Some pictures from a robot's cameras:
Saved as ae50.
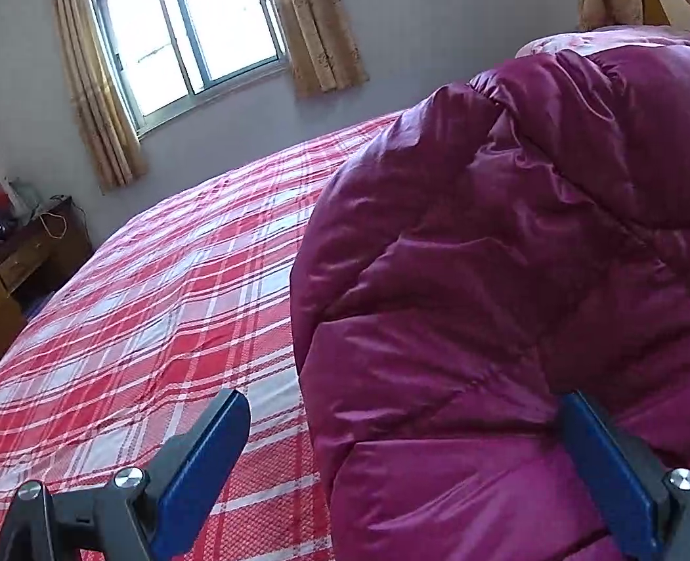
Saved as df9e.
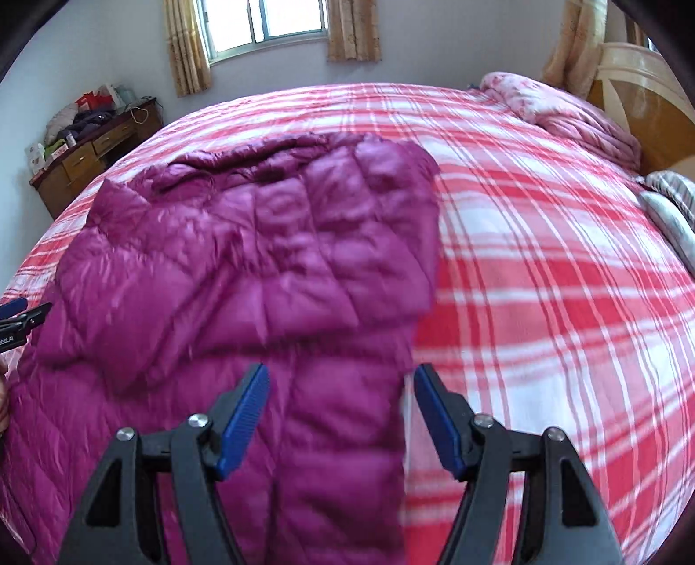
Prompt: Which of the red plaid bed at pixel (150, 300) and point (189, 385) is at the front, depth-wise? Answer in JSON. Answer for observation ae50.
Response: {"estimate": "point (189, 385)"}

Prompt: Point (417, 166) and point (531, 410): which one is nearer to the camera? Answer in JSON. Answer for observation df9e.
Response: {"estimate": "point (531, 410)"}

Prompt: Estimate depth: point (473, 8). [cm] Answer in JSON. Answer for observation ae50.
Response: {"estimate_cm": 170.1}

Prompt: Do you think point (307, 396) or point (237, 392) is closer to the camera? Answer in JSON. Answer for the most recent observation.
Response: {"estimate": "point (237, 392)"}

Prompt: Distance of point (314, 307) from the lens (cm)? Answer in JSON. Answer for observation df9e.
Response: {"estimate_cm": 13.9}

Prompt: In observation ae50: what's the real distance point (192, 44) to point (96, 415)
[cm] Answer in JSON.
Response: {"estimate_cm": 218.8}

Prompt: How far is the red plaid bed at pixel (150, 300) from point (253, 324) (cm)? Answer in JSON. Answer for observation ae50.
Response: {"estimate_cm": 24.2}

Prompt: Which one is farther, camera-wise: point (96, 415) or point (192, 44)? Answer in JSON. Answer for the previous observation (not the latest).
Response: {"estimate": "point (192, 44)"}

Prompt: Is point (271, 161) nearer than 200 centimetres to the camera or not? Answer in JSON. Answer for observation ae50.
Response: {"estimate": true}

